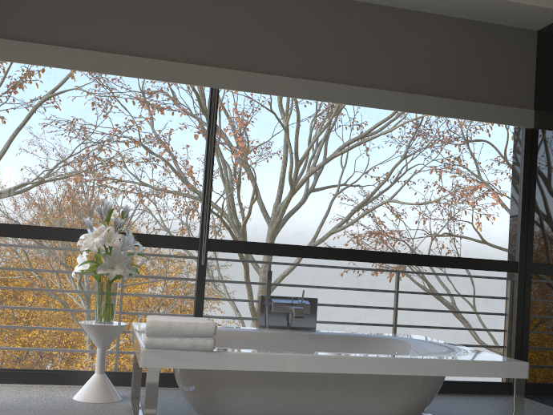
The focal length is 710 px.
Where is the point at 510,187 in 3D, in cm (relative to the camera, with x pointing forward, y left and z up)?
(796, -263, 23)

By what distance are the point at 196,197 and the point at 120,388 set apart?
13.7 meters

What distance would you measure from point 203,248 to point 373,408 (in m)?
1.94

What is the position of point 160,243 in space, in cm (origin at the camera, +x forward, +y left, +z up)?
(509, 83, -26)

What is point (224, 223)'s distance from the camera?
661 inches

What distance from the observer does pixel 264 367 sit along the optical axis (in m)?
3.27

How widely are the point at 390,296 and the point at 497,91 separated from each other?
2.40 metres

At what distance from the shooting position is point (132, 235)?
460cm

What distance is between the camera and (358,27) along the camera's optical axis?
553 cm

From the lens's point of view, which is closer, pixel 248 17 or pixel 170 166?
pixel 248 17

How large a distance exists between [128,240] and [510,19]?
11.4ft

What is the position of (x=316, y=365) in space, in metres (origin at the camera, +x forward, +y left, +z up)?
(3.33, -0.19, -0.75)

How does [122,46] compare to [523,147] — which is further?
[523,147]

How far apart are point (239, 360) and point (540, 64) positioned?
12.9 ft

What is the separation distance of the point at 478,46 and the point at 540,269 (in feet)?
6.08

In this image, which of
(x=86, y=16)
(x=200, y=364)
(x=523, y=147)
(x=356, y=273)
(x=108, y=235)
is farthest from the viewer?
(x=356, y=273)

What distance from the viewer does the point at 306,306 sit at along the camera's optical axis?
4.69 m

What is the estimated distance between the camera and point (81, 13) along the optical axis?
505 centimetres

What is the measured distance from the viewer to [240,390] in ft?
11.5

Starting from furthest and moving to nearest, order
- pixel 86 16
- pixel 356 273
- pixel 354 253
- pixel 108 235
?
1. pixel 356 273
2. pixel 354 253
3. pixel 86 16
4. pixel 108 235

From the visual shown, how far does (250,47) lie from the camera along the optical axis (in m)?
5.32

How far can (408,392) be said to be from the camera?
3694mm

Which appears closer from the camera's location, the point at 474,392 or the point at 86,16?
the point at 86,16
